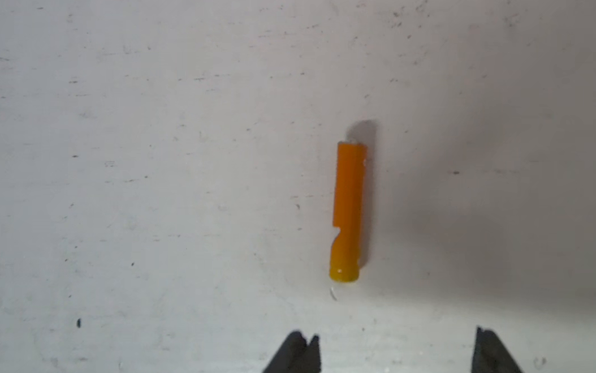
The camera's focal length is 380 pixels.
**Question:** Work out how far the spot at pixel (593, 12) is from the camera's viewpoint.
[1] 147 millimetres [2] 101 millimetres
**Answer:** 2

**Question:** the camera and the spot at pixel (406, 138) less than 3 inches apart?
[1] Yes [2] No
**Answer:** 2

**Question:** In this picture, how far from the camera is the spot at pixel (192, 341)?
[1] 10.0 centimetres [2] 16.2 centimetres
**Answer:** 2

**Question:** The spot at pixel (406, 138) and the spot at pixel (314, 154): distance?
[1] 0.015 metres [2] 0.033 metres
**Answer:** 2

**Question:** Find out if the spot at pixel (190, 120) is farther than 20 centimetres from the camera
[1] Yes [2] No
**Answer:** 2

